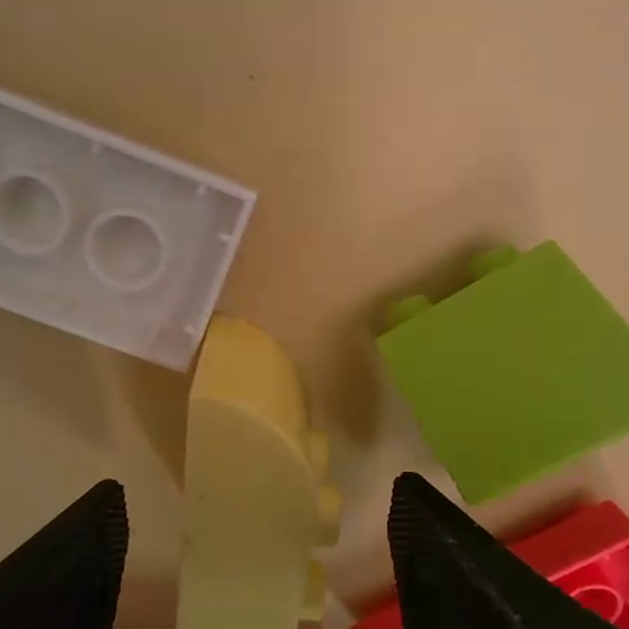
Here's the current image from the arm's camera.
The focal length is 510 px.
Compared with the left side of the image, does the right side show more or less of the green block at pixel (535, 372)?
more
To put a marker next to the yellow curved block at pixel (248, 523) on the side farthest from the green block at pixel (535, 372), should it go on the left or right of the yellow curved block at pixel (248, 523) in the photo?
left
